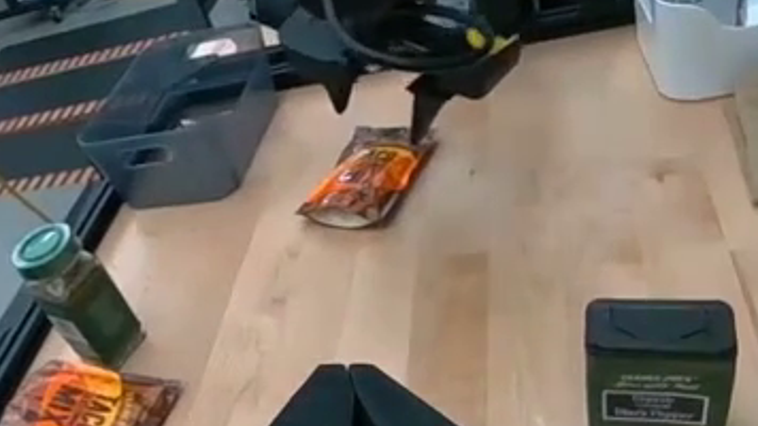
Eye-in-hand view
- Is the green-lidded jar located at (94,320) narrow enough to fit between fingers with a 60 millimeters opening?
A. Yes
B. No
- A
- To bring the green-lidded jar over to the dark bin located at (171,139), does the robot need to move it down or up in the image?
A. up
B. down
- A
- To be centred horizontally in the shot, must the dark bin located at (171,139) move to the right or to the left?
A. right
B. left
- A
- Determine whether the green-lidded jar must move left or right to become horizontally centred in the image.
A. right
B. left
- A
